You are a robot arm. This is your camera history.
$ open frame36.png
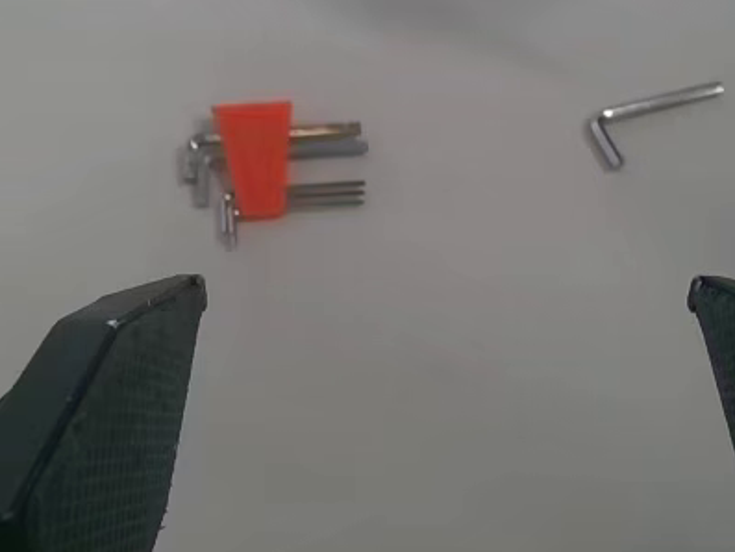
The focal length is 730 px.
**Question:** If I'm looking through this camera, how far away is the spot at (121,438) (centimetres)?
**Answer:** Relative to the camera, the spot at (121,438) sits at a depth of 7 centimetres.

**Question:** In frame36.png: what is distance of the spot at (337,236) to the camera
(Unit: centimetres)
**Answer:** Along the camera's viewing axis, the spot at (337,236) is 25 centimetres out.

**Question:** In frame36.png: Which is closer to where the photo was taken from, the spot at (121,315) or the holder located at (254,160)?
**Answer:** When the spot at (121,315) and the holder located at (254,160) are compared by distance to the camera, the closer is the spot at (121,315).

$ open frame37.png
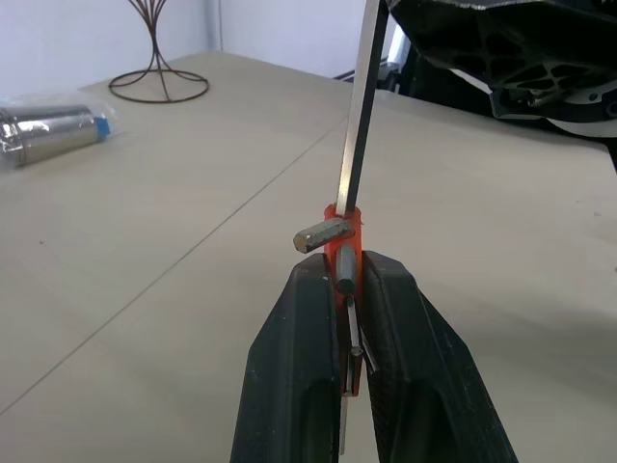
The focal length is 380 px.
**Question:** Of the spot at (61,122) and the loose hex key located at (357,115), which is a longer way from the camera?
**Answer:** Of the pair the spot at (61,122) and the loose hex key located at (357,115), the one farther out is the spot at (61,122).

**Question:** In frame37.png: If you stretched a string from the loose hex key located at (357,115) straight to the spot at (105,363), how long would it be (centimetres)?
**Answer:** The loose hex key located at (357,115) and the spot at (105,363) are 24 centimetres apart.

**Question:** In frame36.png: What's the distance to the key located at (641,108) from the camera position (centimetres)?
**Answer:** The key located at (641,108) is at a depth of 29 centimetres.

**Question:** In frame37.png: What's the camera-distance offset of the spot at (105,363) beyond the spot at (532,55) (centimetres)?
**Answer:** The front-to-back separation from the spot at (532,55) back to the spot at (105,363) is 16 centimetres.

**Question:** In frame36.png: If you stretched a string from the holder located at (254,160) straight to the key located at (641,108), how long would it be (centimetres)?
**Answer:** Measured point to point, the holder located at (254,160) and the key located at (641,108) are 16 centimetres apart.

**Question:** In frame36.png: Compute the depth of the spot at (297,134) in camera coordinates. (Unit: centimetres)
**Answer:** By my estimate, the spot at (297,134) is 27 centimetres from the camera.

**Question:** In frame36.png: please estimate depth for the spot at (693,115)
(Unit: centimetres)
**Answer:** The depth of the spot at (693,115) is 29 centimetres.

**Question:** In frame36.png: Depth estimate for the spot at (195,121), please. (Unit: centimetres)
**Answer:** The estimated depth of the spot at (195,121) from the camera is 27 centimetres.

